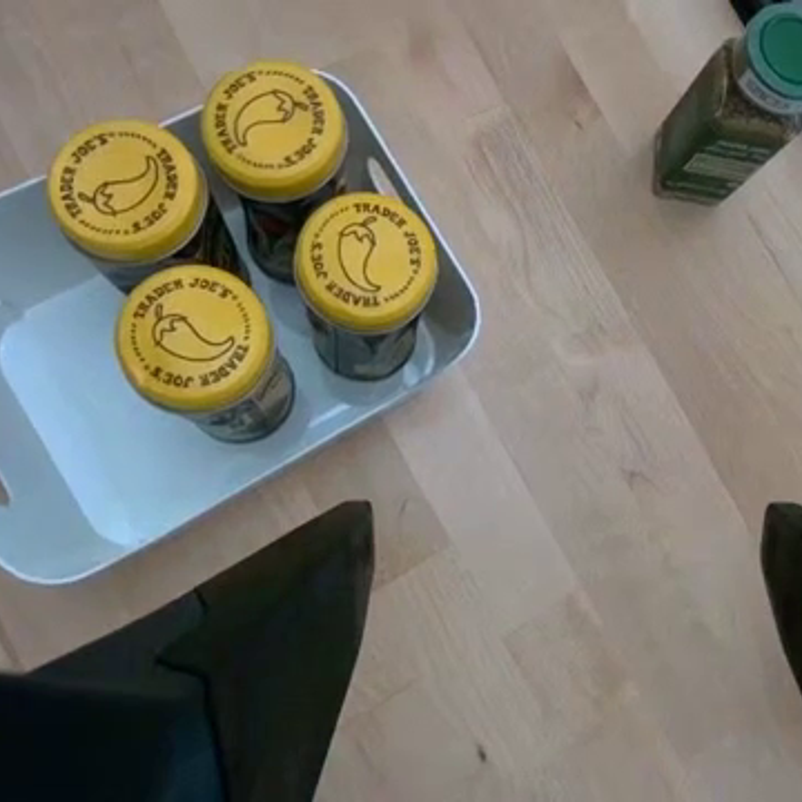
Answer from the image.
Which way along the image's horizontal axis does the yellow lid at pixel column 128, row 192 need to go to meet the yellow-lidded spice jar at pixel column 366, row 259? Select left or right.
A: right
B: left
A: right
Is the green-lidded jar at pixel column 767, row 76 located at a straight-line distance of at most 20 cm from the gripper's fingertips?
A: Yes
B: No
B: No
Vertically in the image, from the green-lidded jar at pixel column 767, row 76 to the yellow-lidded spice jar at pixel column 366, row 259: up or down?
A: up
B: down
B: down
Does moving the gripper forward 6 cm result in the fingertips passing the yellow-lidded spice jar at pixel column 366, row 259?
A: No
B: Yes
A: No
